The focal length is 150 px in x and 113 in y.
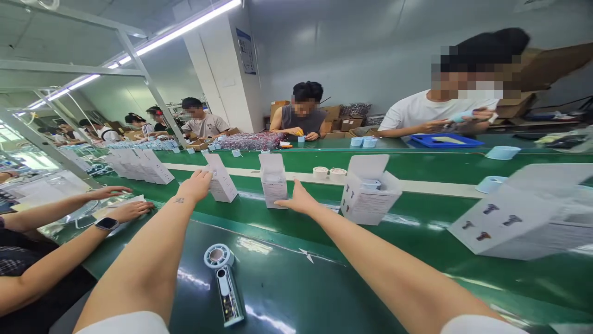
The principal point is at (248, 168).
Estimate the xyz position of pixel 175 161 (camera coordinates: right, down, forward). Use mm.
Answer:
(-807, -100, 1611)

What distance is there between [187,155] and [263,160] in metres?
1.250

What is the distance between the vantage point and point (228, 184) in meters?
0.554

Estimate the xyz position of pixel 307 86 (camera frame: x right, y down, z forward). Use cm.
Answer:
(35.5, -65.3, 88.7)

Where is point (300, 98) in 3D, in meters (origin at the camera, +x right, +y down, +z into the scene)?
(0.329, -0.590, 0.933)

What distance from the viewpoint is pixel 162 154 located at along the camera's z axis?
1661 mm

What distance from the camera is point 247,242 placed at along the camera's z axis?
0.405 meters

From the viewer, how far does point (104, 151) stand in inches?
98.13

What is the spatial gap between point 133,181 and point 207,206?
0.773 m

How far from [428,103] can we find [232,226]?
1387mm

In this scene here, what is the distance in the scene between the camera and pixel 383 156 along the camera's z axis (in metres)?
0.332

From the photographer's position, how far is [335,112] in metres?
2.736

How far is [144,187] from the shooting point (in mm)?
937

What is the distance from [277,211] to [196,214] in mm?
301

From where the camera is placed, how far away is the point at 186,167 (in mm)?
978

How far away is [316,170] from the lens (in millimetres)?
607

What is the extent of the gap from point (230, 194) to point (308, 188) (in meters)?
0.397
